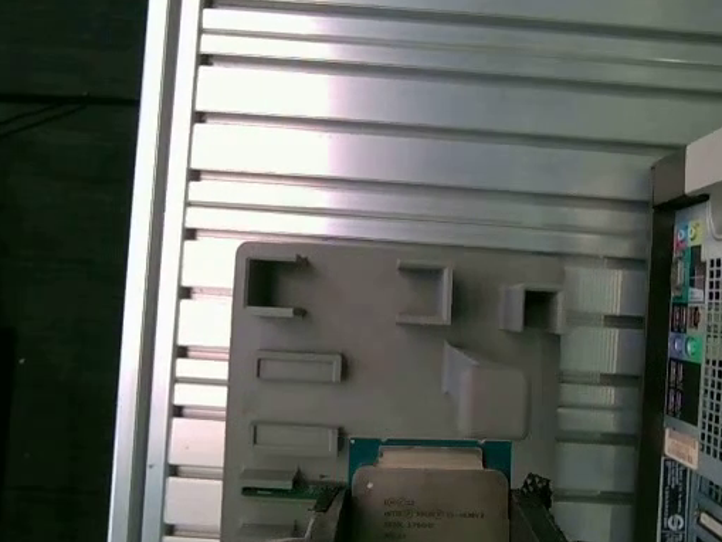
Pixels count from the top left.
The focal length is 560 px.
Relative to the camera, the surface at (x=602, y=239) sits at a depth of 37.2 centimeters.
Relative to the camera, the surface at (x=17, y=312) sits at a depth of 125.4 centimeters.
Relative to the camera, the surface at (x=216, y=224) sits at a depth of 38.8 centimeters.
Relative to the camera, the surface at (x=97, y=57) sits at a depth of 128.1 centimeters.
